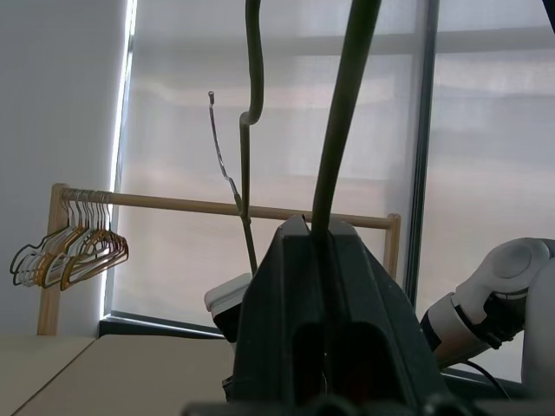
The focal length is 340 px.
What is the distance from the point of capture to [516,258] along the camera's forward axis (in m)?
0.318

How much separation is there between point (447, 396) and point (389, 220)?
0.793 meters

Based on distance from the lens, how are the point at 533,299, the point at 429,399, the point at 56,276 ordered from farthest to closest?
1. the point at 56,276
2. the point at 533,299
3. the point at 429,399

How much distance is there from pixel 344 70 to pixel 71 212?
861mm

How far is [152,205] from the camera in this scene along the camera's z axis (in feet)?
2.561

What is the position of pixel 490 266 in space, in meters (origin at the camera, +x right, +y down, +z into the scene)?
(0.212, 0.058, 0.336)

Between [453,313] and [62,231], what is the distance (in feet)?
2.524

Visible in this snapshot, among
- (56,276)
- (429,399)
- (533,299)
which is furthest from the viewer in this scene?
(56,276)

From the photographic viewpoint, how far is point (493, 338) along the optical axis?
1.097 ft

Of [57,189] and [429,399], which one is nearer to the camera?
[429,399]

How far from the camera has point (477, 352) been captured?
35.6cm

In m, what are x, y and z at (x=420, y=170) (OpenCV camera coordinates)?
(0.575, -0.156, 1.373)

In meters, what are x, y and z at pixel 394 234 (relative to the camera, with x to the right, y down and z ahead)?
(0.277, 0.061, 0.812)

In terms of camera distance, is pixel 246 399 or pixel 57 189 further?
pixel 57 189

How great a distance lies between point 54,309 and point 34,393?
0.855ft

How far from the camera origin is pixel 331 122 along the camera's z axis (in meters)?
0.067

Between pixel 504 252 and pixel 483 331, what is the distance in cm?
8.2

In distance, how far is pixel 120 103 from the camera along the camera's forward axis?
4.772ft

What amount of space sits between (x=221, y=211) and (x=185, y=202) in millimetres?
87

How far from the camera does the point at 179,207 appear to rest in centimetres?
79.5

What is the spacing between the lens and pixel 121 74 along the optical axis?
4.736ft

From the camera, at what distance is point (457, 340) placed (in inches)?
13.92
